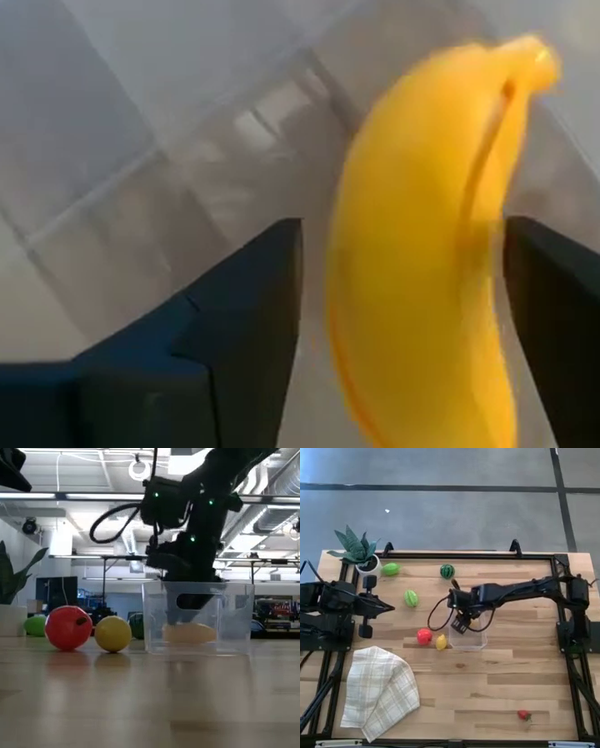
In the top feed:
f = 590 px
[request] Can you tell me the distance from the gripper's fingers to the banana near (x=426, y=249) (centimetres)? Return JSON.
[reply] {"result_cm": 0.4}
